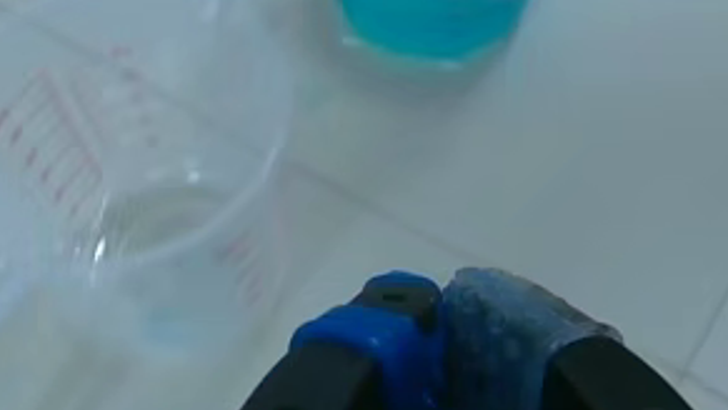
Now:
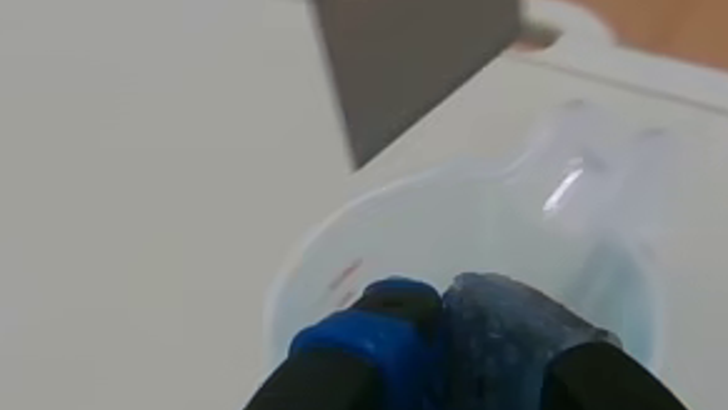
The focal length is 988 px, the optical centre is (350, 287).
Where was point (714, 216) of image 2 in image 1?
out of view
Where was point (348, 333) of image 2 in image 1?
on the gripper
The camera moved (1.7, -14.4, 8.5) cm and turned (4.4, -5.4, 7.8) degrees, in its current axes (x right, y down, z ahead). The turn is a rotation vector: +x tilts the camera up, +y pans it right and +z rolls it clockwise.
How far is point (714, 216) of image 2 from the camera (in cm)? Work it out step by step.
Match in image 1: out of view, so can't triangulate
Depth by eye: about 33.0 cm
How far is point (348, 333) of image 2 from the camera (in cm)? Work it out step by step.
Match in image 1: it moves with the camera, so can't triangulate
Depth by eye: about 11.0 cm
